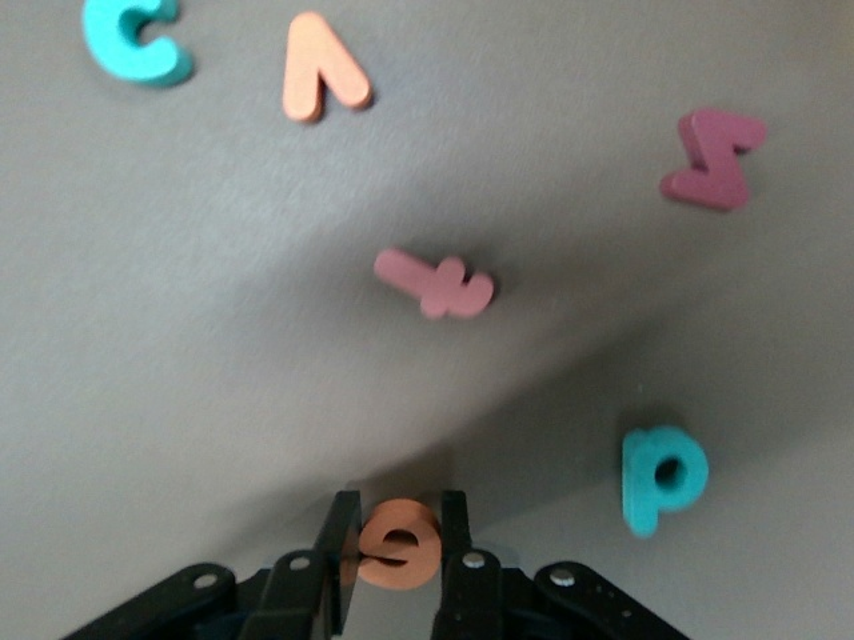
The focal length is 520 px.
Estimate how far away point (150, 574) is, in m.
0.164
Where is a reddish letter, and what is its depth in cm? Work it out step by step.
Location: (435, 283)
Edges: (428, 317), (435, 267)
Span in pixels = √((435 − 428)² + (317 − 267)²) = 50 px
Actual span ≈ 1.4 cm
Depth = focal length × actual span / span in pixels = 520 × 1.4 / 50 = 14.6 cm
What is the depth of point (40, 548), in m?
0.161
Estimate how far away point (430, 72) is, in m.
0.140
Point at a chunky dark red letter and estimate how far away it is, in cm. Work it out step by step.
Location: (714, 158)
Edges: (700, 206), (726, 112)
Span in pixels = √((726 − 700)² + (206 − 112)²) = 98 px
Actual span ≈ 2.6 cm
Depth = focal length × actual span / span in pixels = 520 × 2.6 / 98 = 13.8 cm
